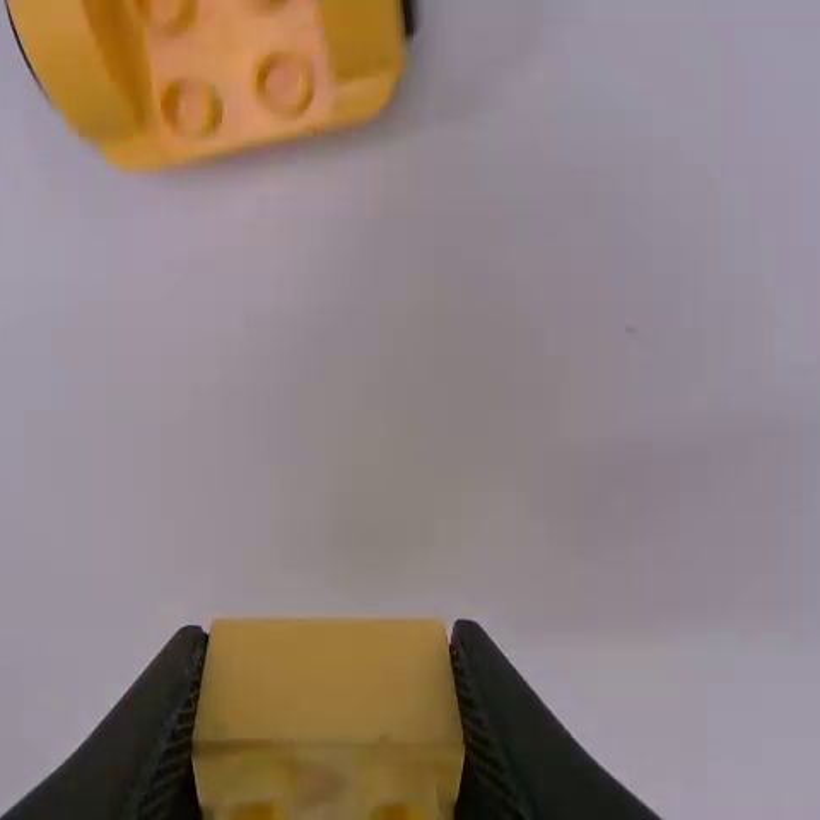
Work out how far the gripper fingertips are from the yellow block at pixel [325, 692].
Roughly 1.4 centimeters
